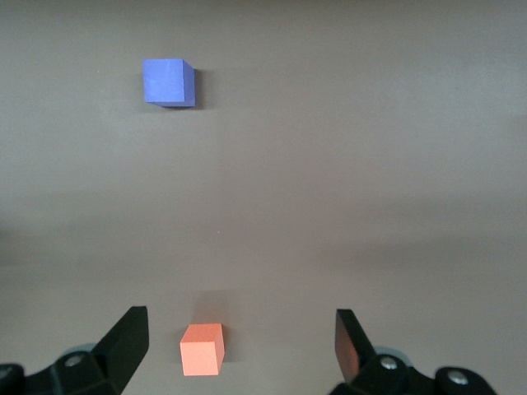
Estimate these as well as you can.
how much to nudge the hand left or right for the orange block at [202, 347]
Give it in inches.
Left by 3.7 inches.

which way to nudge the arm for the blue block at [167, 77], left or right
Left.

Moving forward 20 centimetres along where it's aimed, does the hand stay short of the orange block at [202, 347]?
Yes.

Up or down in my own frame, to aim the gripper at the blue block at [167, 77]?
Up.

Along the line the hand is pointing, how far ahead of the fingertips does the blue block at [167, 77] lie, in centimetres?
Approximately 32.3 centimetres.

